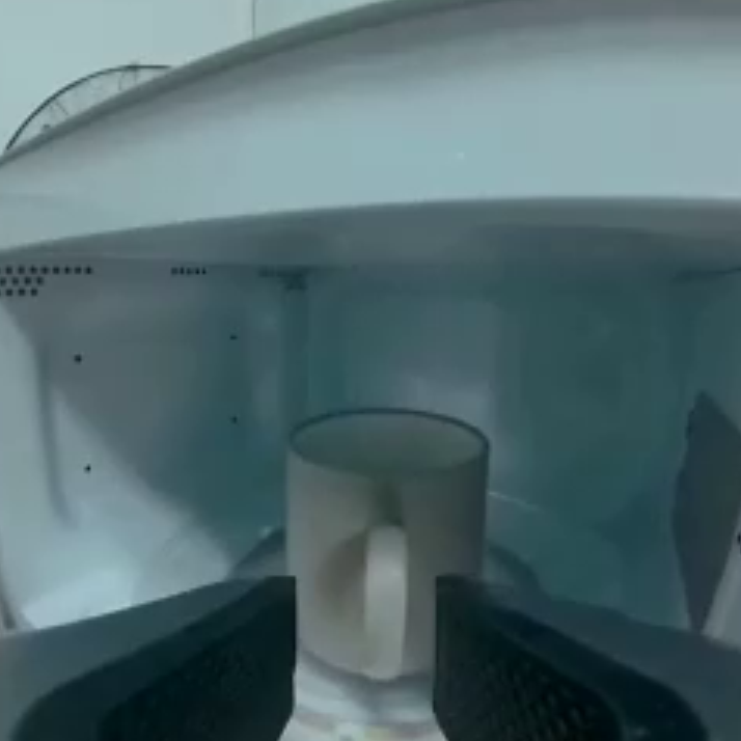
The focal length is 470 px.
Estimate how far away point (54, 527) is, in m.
0.215
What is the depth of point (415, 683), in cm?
16.9
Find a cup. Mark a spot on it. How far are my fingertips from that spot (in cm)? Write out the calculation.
Where the fingertips would meet: at (325, 570), depth ≈ 10.7 cm
Cup: at (390, 487), depth ≈ 14.7 cm
Ahead = object depth - fingertip depth = 14.7 - 10.7 = 4.0 cm
Right of the fingertips ≈ 1.9 cm
Down from the fingertips ≈ -0.9 cm
Straight-line distance = sqrt(ahead^2 + right^2 + down^2) = sqrt(4.0^2 + 1.9^2 + (-0.9)^2) = 4.5 cm
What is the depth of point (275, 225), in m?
0.098
